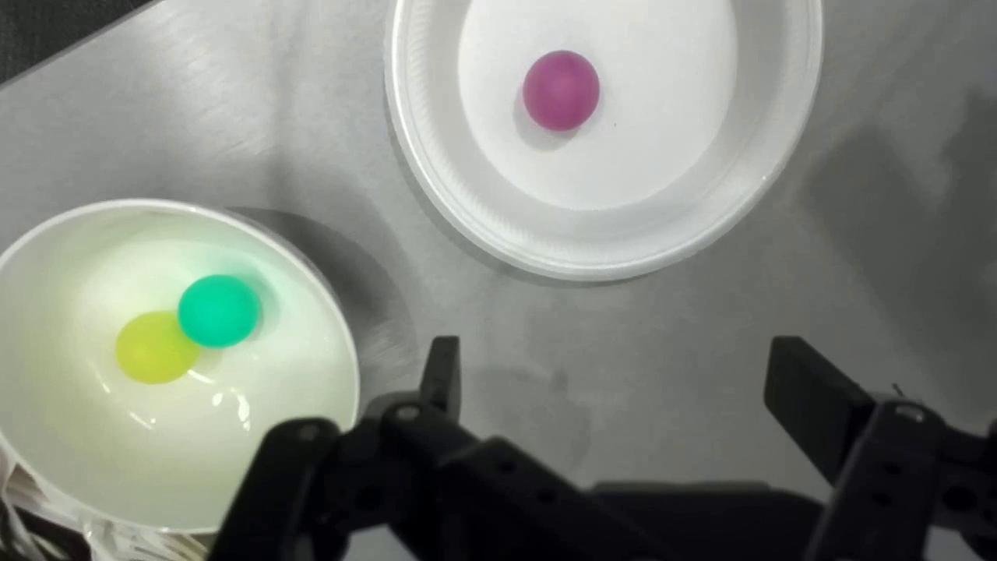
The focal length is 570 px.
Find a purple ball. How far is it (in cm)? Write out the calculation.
Position in the image: (561, 90)
Edges: (533, 119), (589, 63)
Apparent span = √((589 - 533)² + (119 - 63)²) = 79 px
Actual span ≈ 3.8 cm
Distance = focal length · actual span / apparent span = 570 · 3.8 / 79 = 27.4 cm
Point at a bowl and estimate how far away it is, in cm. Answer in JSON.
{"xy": [79, 264], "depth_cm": 28.4}
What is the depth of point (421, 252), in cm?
33.6
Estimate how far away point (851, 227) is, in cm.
35.5
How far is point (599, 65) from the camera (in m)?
0.306
